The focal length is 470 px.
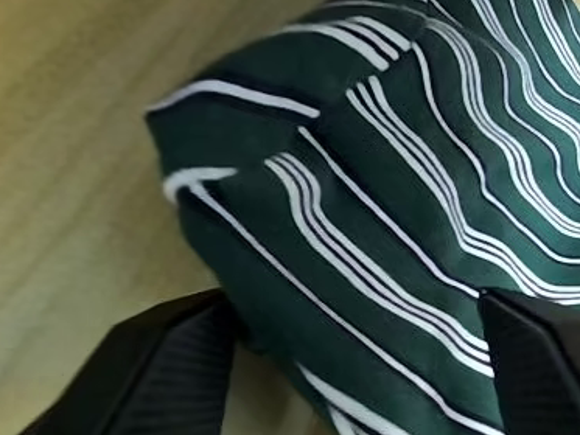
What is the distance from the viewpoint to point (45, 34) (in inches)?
4.40

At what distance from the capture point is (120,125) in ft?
0.360

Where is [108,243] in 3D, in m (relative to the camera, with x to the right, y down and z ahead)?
(-0.035, 0.005, 0.099)

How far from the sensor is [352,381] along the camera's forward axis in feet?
0.329

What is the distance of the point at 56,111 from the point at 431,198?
87 millimetres

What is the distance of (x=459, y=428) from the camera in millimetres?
102

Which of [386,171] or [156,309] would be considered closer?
[156,309]

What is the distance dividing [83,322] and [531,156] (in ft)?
0.483

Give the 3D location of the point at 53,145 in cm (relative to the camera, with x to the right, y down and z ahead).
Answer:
(-4.6, -1.4, 10.3)

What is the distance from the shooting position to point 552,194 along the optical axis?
159mm

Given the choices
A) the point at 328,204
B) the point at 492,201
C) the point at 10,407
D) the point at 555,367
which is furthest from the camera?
the point at 492,201

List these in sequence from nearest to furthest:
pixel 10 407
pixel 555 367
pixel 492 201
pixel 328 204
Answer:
1. pixel 555 367
2. pixel 10 407
3. pixel 328 204
4. pixel 492 201

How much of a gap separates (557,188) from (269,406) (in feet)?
0.428

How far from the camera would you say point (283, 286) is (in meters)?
0.099

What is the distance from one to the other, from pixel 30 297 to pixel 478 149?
124 millimetres

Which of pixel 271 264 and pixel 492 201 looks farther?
pixel 492 201

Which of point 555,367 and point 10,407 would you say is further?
point 10,407

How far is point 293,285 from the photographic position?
0.327ft

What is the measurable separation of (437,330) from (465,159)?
58mm

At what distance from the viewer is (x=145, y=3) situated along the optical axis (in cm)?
12.6

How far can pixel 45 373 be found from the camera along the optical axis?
87 millimetres

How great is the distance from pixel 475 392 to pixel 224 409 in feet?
0.193

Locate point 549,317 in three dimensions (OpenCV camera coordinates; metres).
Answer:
(0.041, 0.016, 0.068)
